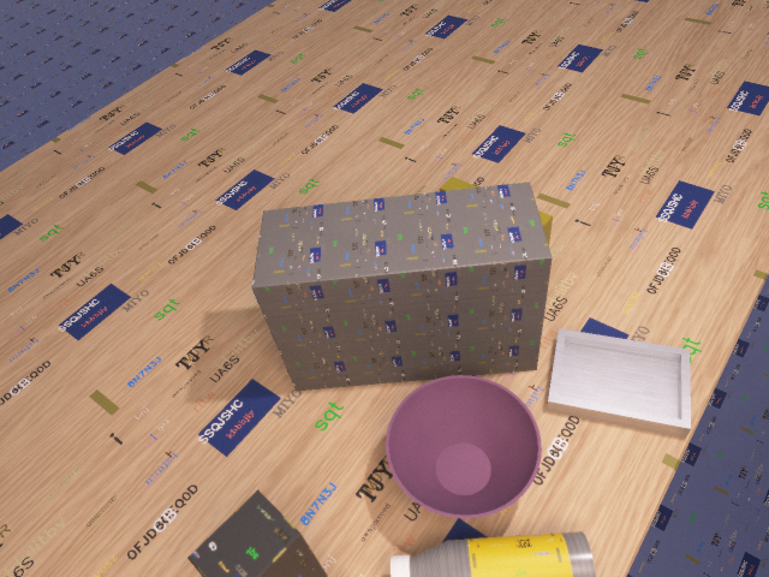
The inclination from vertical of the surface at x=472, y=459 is 90°.
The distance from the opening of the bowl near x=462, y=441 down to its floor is 0.049 metres.
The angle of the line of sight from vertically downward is 41°.
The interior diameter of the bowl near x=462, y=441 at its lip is 0.113 metres.
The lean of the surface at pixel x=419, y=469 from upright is 38°.
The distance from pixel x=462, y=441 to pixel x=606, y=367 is 0.148 metres.
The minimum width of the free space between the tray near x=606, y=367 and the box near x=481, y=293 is 0.013 metres.
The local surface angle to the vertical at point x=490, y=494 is 38°.
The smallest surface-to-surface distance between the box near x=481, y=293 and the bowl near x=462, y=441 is 0.031 metres.
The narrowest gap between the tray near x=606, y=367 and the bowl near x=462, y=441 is 0.045 metres.
